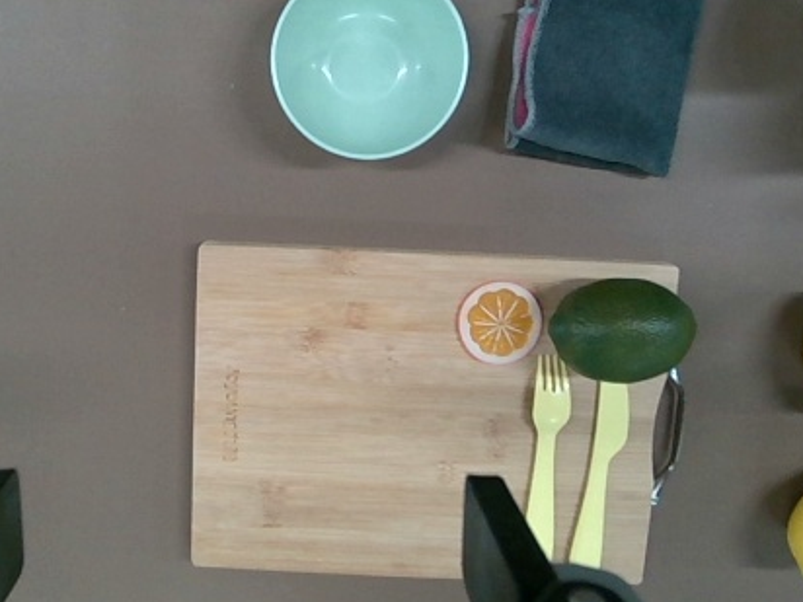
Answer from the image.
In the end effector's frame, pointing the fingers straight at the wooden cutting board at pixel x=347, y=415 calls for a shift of 5cm right and 12cm down.
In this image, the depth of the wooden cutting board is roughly 53cm.
